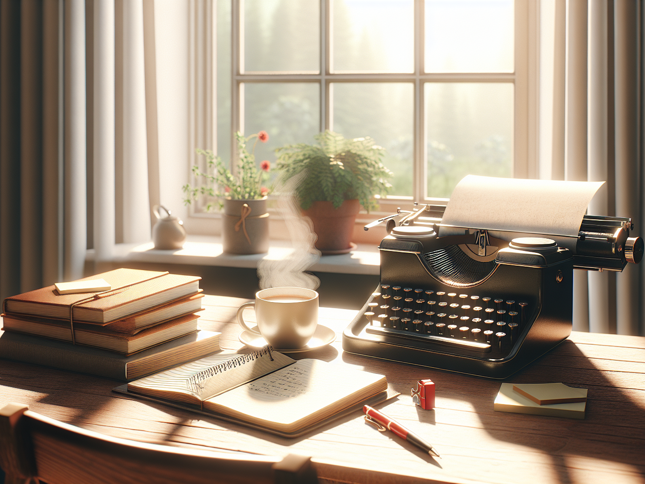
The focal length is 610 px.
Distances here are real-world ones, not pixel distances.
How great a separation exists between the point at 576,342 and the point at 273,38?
1.59 m

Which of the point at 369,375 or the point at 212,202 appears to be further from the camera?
the point at 212,202

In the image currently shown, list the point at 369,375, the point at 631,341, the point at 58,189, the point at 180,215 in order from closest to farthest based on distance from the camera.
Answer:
the point at 369,375
the point at 631,341
the point at 58,189
the point at 180,215

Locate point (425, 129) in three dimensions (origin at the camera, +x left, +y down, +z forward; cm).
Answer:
(-36, -39, 211)

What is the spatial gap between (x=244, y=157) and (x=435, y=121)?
0.67m

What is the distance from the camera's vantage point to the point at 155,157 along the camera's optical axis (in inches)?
87.1

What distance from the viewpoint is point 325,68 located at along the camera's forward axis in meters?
2.16

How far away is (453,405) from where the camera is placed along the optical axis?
0.79 meters

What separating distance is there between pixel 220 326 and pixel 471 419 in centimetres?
57

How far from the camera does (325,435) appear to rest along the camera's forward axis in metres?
0.71

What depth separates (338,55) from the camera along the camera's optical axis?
2.17 m

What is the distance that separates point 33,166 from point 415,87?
4.25ft

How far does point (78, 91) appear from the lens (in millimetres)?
1952

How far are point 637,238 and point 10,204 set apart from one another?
6.14 ft

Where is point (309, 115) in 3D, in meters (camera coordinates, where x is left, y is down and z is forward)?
(0.05, -0.46, 2.21)

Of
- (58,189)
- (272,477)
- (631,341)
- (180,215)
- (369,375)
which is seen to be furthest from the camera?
(180,215)

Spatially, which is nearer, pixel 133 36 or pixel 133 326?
pixel 133 326

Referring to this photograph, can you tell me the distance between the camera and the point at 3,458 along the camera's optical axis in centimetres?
57

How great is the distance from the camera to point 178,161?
226 cm

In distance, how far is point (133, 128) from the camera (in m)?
2.06

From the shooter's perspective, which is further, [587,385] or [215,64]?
[215,64]

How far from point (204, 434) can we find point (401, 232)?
0.55 m

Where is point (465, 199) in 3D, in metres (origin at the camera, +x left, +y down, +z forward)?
(-0.27, -0.08, 1.16)
